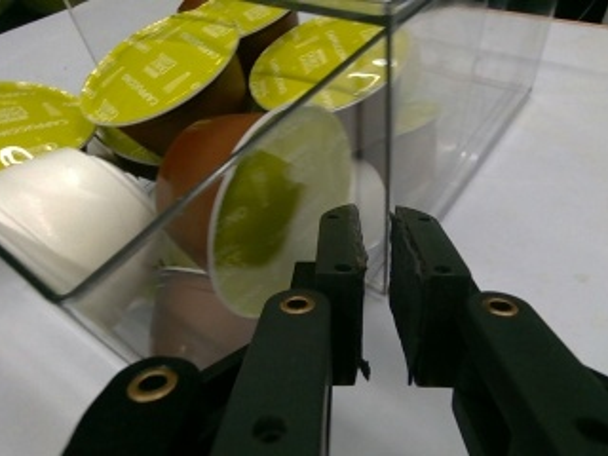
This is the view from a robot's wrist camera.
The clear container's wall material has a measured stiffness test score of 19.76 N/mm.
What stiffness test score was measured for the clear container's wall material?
The measured stiffness test score was 19.76 N/mm.
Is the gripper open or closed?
Slightly open
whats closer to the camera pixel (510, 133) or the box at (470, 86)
the box at (470, 86)
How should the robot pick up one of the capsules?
Grip it gently around its sides so that the plastic isn't crushed and the lid isn't pierced.
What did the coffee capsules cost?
The photo doesn't show what the capsules cost, so I can't tell.
